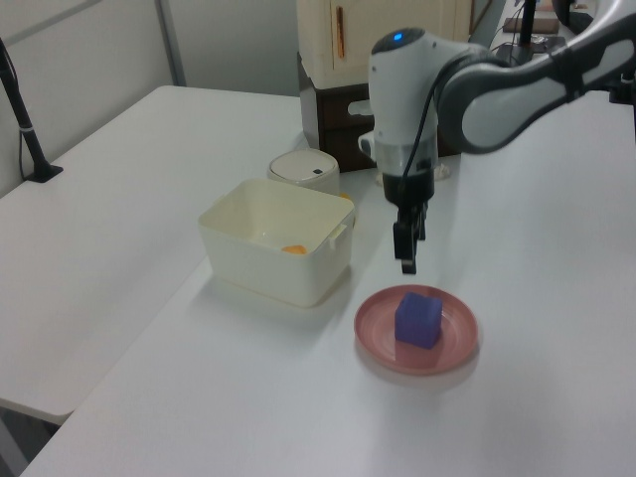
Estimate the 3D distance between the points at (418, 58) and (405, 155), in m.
0.130
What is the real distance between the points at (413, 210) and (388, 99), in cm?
17.8
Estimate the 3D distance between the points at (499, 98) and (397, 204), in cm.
23.4
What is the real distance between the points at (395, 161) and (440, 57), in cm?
14.7
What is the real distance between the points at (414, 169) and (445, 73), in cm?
13.5
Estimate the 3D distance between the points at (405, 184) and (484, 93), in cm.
19.9
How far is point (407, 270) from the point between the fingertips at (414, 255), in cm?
5.5
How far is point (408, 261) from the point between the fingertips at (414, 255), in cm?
6.4
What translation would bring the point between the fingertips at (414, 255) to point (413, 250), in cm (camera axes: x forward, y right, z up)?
-7.2, -1.3, 0.9
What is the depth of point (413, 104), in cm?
77.8
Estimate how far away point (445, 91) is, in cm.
73.2
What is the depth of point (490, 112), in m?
0.693
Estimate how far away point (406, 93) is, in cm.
76.9
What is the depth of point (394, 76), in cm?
76.0
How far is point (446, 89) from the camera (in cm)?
73.3
